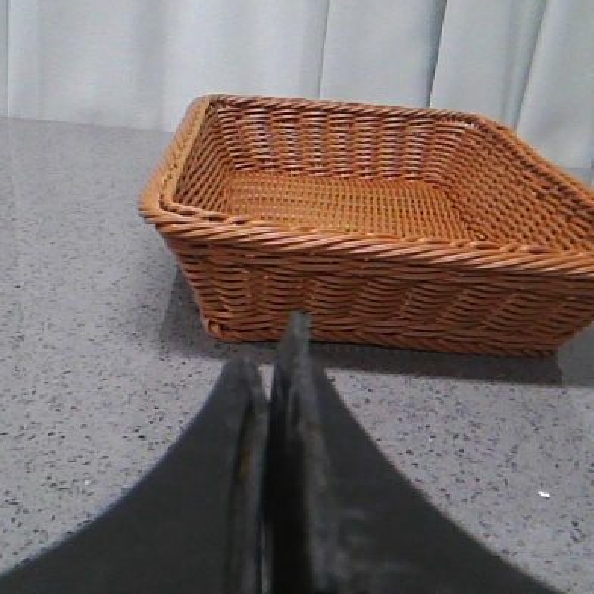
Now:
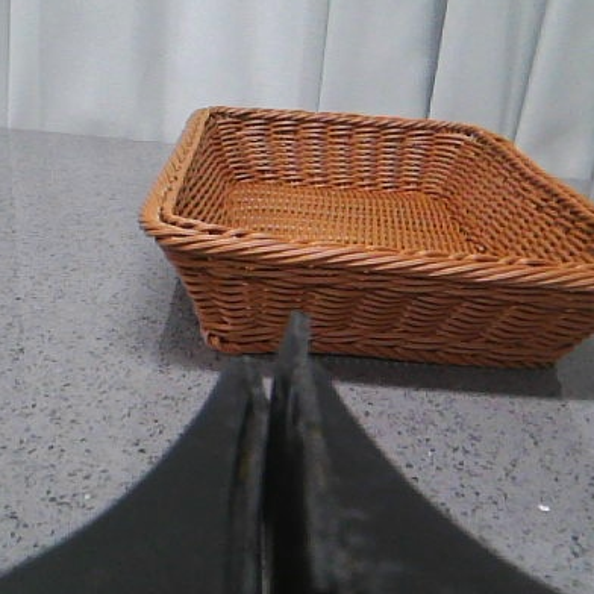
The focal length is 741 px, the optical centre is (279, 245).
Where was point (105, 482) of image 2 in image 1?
[105, 468]
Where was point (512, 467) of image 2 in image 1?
[513, 454]
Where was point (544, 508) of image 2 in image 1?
[544, 494]
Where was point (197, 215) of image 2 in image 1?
[197, 203]
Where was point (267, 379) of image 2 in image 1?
[267, 369]
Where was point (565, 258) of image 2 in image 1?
[566, 245]
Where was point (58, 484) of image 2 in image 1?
[58, 470]
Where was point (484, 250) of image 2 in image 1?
[484, 238]
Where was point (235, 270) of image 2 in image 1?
[235, 257]
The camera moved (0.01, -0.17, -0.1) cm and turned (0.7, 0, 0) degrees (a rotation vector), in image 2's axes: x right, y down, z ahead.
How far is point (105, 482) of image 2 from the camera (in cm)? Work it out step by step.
In image 1: (105, 468)
Lens distortion: small
Corrected for the turn = (105, 468) rotated by (-0.7, 0, 0) degrees = (104, 478)
Shift in y = 478 − 482 = -4 px, too small to triangulate
Depth by eye ≈ 25.7 cm
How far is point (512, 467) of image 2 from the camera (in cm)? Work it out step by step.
In image 1: (513, 454)
Lens distortion: small
Corrected for the turn = (513, 454) rotated by (-0.7, 0, 0) degrees = (514, 464)
Shift in y = 464 − 467 = -3 px, too small to triangulate
Depth by eye ≈ 28.8 cm
